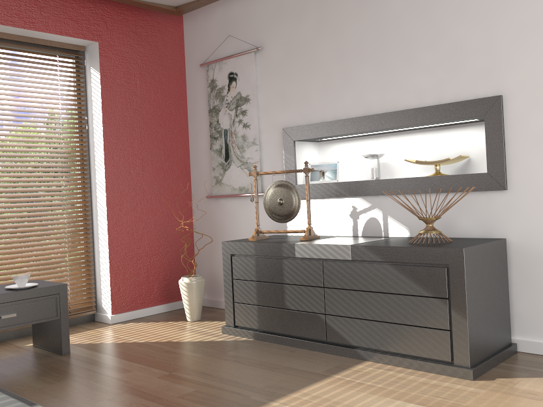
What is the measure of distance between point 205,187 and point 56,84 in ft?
4.51

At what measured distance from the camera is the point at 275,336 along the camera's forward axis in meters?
3.50

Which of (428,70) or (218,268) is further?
(218,268)

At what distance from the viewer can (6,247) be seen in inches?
158

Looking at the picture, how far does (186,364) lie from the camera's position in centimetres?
317

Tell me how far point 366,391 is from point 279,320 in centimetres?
100

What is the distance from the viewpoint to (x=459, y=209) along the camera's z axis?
3246 millimetres

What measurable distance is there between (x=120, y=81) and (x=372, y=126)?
2037 millimetres

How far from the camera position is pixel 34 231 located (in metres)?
4.14

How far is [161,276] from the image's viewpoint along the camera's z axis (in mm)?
4691

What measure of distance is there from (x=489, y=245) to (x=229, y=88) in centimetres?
245

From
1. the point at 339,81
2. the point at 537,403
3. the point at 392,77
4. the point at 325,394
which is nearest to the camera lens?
the point at 537,403

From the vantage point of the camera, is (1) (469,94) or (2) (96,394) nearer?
(2) (96,394)

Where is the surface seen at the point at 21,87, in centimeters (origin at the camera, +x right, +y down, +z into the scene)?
(-177, -83, 417)

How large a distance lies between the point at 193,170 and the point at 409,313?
257cm

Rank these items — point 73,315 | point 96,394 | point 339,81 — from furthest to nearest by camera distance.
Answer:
point 73,315 → point 339,81 → point 96,394

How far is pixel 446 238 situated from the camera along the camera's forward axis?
3.18m

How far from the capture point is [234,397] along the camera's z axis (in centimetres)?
261

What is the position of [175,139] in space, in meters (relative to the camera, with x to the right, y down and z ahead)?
(-0.79, -0.54, 4.82)

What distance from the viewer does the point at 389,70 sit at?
11.6 ft

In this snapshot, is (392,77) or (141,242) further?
(141,242)

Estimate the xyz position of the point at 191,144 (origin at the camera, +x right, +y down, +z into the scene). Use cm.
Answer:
(-68, -50, 491)

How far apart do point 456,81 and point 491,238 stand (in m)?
0.90
